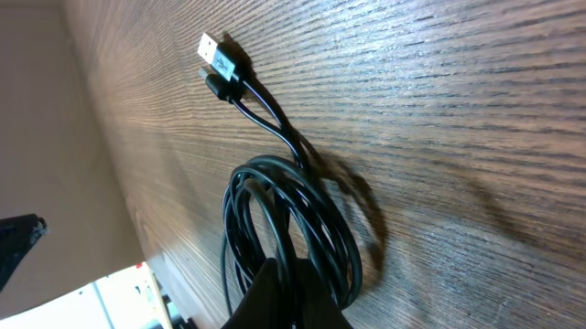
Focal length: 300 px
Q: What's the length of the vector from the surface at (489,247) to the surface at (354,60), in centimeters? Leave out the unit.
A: 6.9
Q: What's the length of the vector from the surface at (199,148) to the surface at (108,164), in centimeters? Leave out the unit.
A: 65.1
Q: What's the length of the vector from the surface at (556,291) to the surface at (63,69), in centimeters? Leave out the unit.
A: 88.2
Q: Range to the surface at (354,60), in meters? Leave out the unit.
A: 0.098
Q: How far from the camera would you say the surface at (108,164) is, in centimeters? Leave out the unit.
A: 75.3
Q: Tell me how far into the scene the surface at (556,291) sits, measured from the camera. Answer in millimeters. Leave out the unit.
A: 72
